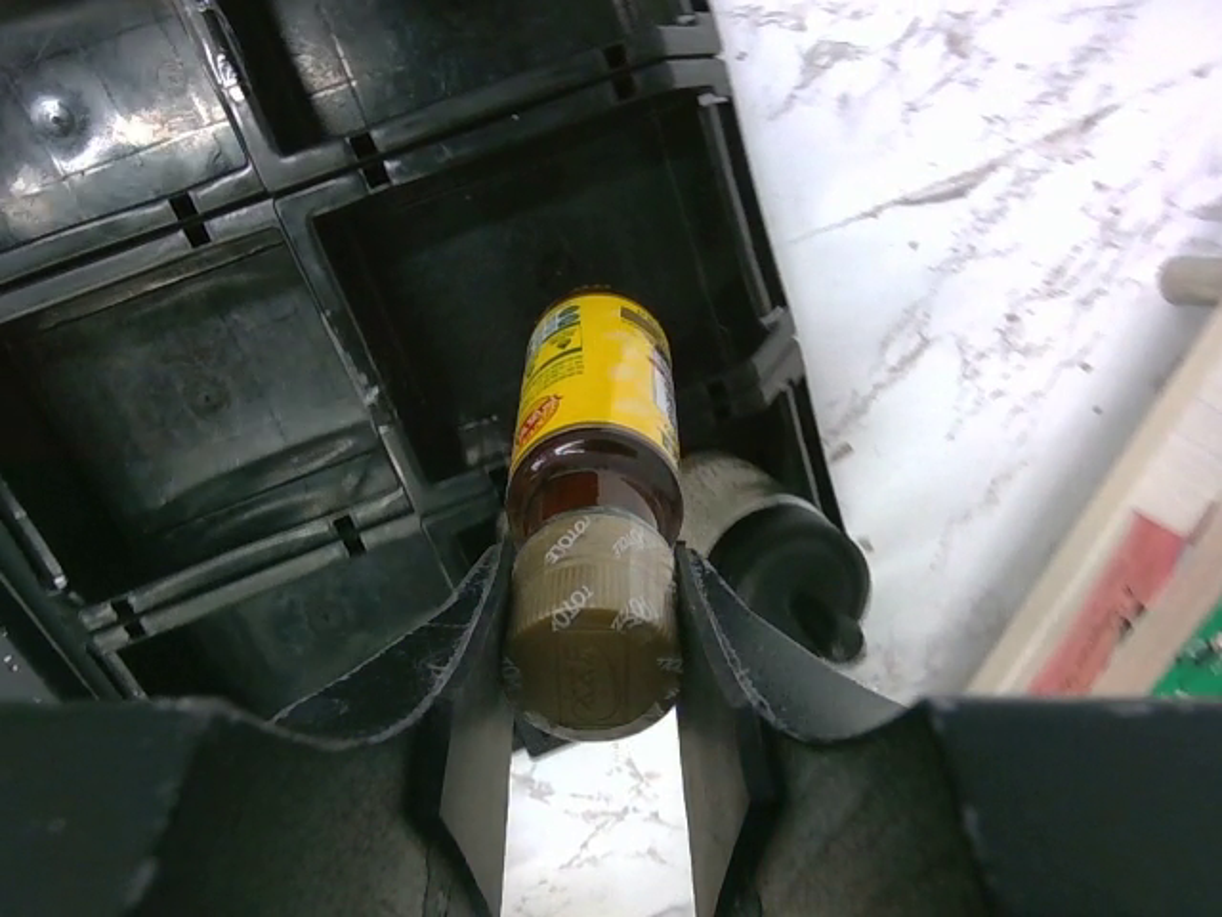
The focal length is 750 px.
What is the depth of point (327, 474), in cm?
35.3
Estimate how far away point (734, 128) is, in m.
0.305
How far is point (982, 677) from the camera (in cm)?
38.4
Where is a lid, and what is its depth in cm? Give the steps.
Location: (592, 640)
Opposite edges: (592, 511), (592, 738)
Size in the image = 738 − 511 = 227 px
True size ≈ 3.8 cm
Distance from the camera = focal length × true size / size in the image = 750 × 3.8 / 227 = 12.6 cm
